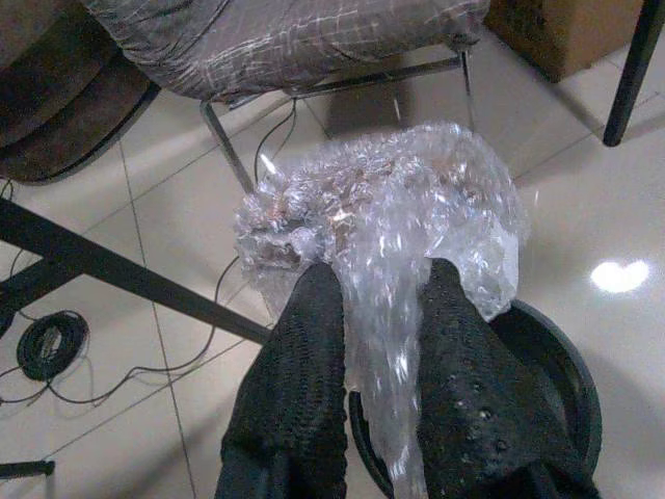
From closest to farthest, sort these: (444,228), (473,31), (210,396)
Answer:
1. (444,228)
2. (473,31)
3. (210,396)

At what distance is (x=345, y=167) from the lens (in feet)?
0.413

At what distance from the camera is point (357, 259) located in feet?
0.320

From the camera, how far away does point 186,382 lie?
82.9cm

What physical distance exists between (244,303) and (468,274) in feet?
2.580

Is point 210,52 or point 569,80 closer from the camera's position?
point 210,52

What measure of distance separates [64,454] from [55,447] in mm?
32

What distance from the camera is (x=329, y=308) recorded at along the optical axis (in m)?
0.076

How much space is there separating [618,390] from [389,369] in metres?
0.664

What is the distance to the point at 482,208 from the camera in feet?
0.404

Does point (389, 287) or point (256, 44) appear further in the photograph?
point (256, 44)

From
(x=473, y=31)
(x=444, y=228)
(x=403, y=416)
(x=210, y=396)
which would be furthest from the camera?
(x=210, y=396)

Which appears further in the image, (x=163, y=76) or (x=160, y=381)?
(x=160, y=381)

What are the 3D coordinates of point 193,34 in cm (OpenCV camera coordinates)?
(-18.1, -27.1, 53.6)

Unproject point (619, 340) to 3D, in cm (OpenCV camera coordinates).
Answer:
(41.6, 13.5, 61.9)

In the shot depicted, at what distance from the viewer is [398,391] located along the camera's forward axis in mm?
83

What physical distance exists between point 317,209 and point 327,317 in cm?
5.1

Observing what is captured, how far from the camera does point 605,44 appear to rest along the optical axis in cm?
79.3

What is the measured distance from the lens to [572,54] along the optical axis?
78.9 centimetres

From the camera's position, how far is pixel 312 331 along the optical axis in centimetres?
7.0

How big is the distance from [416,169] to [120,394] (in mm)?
936

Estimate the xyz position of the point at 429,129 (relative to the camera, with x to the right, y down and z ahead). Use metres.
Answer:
(0.030, -0.039, 0.138)

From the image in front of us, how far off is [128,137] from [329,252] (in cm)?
125.0
